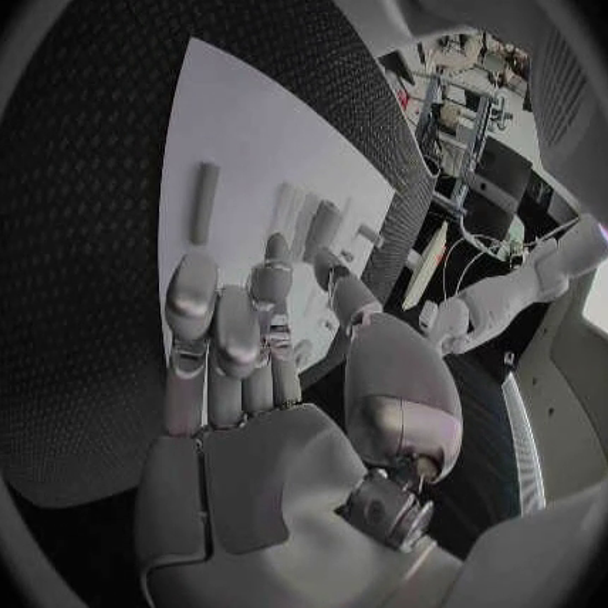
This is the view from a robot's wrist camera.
So how far away from us is the spot at pixel (357,183) in this picture?
Depth: 24.3 centimetres.
Need depth of the spot at pixel (152,253) from the camera.
Maybe 12.4 centimetres.
Depth check: which is nearer the camera, the spot at pixel (201,165) or the spot at pixel (441,344)?
The spot at pixel (201,165), it seems.
Need depth of the spot at pixel (169,169) from the camera.
Approximately 9.9 centimetres.
what is distance of the spot at pixel (307,311) to the camera
Roughly 32.6 centimetres.
